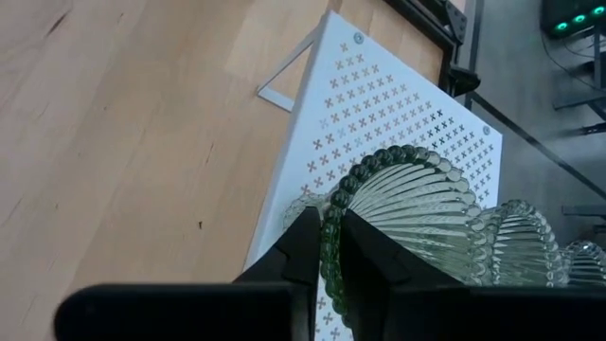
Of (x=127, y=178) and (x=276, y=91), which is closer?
(x=127, y=178)

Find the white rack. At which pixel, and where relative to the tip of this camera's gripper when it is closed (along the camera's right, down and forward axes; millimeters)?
[379, 90], offset (50, -81, 131)

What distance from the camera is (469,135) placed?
0.290 m

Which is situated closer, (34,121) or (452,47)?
(34,121)

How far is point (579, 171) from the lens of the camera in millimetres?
2687

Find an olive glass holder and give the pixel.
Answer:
[417,204]

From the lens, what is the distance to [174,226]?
297mm

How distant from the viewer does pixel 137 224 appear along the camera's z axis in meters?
0.282

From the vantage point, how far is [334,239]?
0.094 metres

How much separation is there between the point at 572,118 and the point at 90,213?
363.3cm

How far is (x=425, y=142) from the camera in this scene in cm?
26.0

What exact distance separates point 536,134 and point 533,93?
344 millimetres

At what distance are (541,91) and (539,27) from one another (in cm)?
60.6

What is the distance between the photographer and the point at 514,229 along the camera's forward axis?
0.532 ft

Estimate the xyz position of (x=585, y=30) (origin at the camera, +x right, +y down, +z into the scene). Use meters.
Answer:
(2.520, -1.236, 2.709)

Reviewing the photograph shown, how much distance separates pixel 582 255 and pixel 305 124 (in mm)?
183

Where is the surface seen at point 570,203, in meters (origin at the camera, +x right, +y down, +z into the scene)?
(2.242, 0.277, 2.537)

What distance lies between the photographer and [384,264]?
6.7 centimetres

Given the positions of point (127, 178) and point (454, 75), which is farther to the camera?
point (454, 75)
